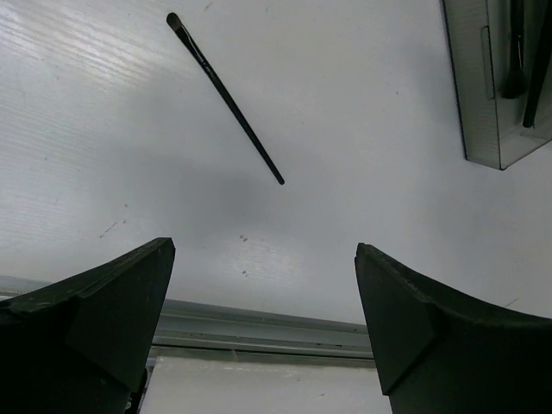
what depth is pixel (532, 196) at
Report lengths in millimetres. 480
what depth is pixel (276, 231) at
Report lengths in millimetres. 362
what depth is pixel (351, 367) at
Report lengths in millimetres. 468
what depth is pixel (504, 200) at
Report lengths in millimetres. 465
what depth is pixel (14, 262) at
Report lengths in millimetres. 289
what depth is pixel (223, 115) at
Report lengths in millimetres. 305
